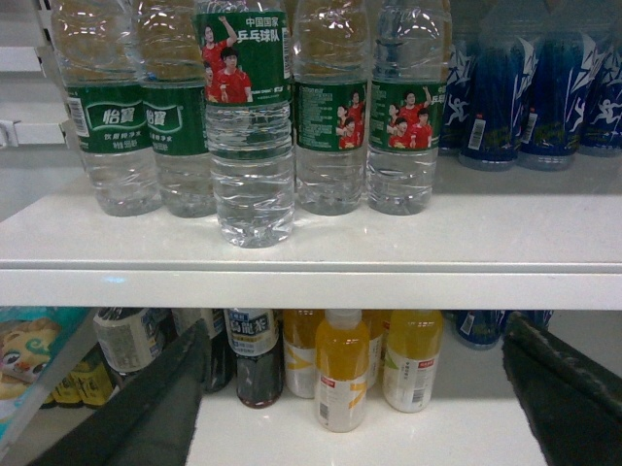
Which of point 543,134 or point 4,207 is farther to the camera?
point 4,207

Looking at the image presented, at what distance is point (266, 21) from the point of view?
0.24 meters

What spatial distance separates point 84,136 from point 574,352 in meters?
0.37

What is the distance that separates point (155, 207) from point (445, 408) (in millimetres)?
448

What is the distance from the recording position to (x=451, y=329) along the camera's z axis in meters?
0.66

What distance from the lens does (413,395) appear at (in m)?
0.50

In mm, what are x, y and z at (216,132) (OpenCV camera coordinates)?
(-71, -76, 270)

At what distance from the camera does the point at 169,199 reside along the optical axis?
1.173 feet

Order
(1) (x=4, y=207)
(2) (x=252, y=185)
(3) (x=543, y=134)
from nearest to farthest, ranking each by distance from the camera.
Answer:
(2) (x=252, y=185) < (3) (x=543, y=134) < (1) (x=4, y=207)

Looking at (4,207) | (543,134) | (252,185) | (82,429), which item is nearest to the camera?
(82,429)

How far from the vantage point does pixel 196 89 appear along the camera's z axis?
31.1cm

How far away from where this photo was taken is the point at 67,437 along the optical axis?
65 millimetres

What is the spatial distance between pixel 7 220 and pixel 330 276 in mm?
309

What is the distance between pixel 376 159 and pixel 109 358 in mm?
376

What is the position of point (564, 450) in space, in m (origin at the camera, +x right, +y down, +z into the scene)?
(0.050, 0.043, 0.079)

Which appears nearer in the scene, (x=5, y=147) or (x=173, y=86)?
(x=173, y=86)

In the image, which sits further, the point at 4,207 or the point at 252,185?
the point at 4,207

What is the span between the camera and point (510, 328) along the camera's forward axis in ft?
0.31

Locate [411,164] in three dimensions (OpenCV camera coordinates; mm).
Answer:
(81, -67, 339)

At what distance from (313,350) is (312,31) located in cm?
35.3

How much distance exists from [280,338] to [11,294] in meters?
0.29

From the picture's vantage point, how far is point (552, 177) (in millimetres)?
465

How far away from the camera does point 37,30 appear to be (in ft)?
1.74
